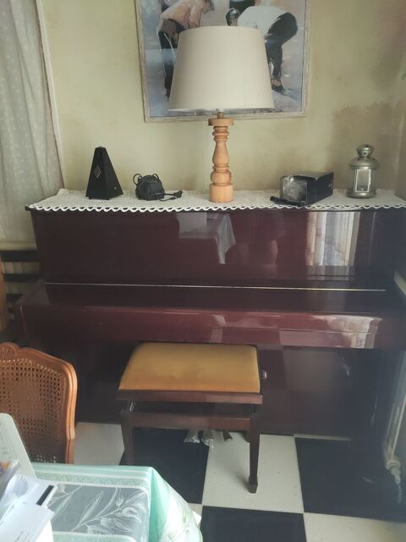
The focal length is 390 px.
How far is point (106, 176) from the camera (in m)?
1.676
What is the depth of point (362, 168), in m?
1.565
